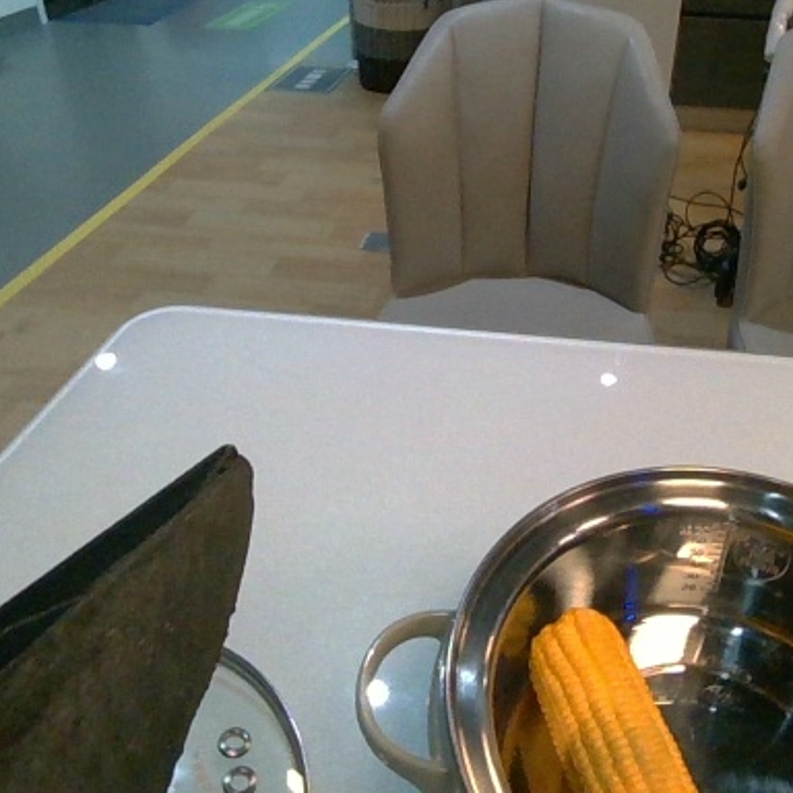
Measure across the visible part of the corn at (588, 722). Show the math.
Physical size ~ 4.5 cm
Edges: (553, 740), (649, 692)
Apparent size = sqrt((649 - 553)**2 + (740 - 692)**2) = 107 px
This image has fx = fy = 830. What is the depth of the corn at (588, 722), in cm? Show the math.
Distance from the camera = focal length * physical size / apparent size = 830 * 4.5 / 107 = 34.9 cm
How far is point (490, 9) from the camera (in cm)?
134.7
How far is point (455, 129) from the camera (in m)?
1.38
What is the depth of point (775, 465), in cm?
64.4
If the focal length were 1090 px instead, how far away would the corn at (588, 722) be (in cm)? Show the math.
Distance from the camera = focal length * physical size / apparent size = 1090 * 4.5 / 107 = 45.8 cm
